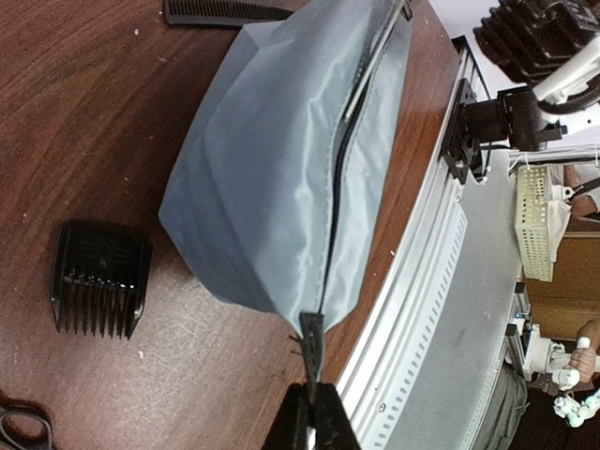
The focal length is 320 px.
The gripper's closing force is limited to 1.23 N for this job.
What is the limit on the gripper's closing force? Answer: 1.23 N
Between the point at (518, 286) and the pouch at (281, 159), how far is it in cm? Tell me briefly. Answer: approx 77.7cm
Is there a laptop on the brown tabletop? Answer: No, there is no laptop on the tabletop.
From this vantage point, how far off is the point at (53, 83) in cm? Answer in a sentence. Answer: The camera is 11.2cm from the point at (53, 83).
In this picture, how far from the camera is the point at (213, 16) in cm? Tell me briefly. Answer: 16.8cm, roughly.
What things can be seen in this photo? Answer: A grey-blue zipped pouch, a black comb, a black clipper guard, part of a pair of scissors, a brown tabletop, a metal rail, a pale basket and some robot equipment are in view.
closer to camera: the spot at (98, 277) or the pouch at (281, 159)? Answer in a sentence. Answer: The pouch is closest.
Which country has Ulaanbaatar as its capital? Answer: Mongolia
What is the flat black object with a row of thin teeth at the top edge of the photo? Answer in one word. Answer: Comb
